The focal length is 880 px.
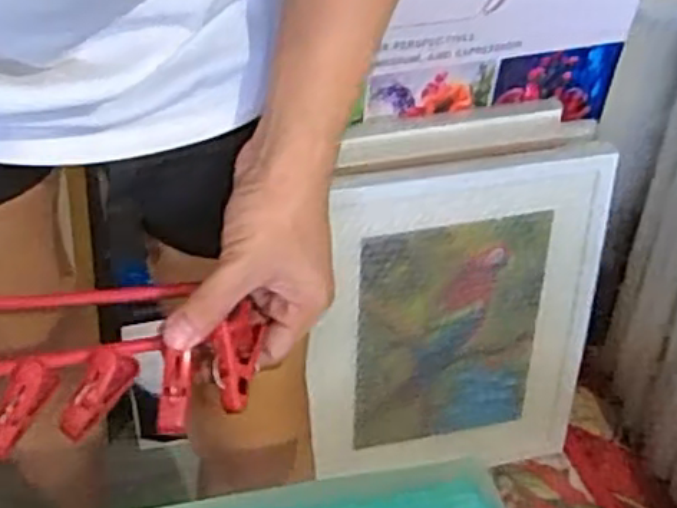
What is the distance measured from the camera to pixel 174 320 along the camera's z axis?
465 millimetres

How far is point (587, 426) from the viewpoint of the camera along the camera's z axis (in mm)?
1238

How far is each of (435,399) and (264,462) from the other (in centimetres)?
49.1

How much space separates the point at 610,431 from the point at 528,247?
0.343 meters

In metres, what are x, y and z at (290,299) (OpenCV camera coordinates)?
(-0.028, 0.025, 0.487)

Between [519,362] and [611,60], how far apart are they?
37.2cm

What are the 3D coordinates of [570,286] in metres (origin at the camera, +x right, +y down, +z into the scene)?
(0.268, 0.036, 1.086)

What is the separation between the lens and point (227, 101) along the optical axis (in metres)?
0.503

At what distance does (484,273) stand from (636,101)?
309 millimetres

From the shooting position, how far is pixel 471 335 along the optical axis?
1078 mm

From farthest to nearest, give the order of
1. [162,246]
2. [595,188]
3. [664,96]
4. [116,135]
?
[664,96], [595,188], [162,246], [116,135]

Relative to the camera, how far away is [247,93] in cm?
50.6

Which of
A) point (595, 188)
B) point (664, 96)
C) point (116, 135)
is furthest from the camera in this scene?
point (664, 96)

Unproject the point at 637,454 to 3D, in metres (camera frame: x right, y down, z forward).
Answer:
(0.390, 0.263, 1.247)

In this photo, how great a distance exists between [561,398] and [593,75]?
39.7cm

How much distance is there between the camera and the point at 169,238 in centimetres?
55.8

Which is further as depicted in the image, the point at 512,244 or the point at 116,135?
the point at 512,244

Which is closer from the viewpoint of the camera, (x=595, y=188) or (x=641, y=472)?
(x=595, y=188)

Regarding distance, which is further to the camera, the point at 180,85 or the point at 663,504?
the point at 663,504

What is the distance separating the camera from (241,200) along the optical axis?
0.478 metres

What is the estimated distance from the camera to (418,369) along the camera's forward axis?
1072 millimetres

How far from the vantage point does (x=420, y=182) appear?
977mm

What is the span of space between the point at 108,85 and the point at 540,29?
26.29 inches
